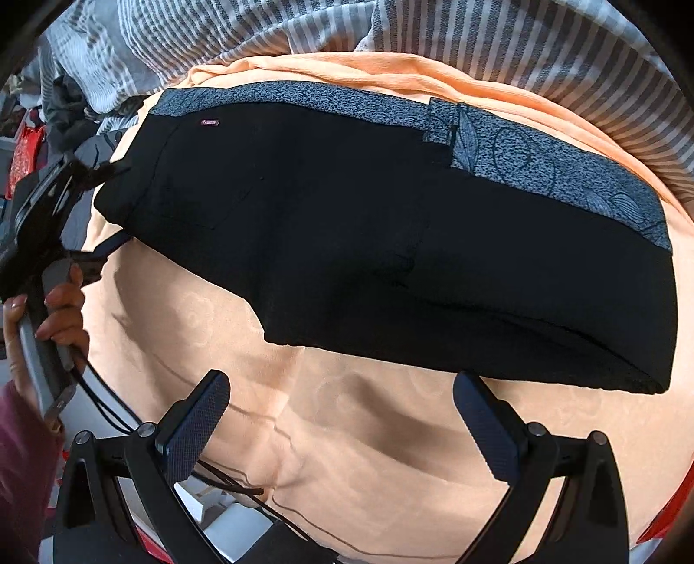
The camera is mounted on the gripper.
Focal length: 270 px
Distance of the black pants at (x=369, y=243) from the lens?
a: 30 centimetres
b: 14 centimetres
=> b
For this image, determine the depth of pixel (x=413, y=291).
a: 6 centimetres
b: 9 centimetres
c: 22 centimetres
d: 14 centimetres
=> d
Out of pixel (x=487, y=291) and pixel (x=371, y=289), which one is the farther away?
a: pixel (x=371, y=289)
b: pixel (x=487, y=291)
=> a
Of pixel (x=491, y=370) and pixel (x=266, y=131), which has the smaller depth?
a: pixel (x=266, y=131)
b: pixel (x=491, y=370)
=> b
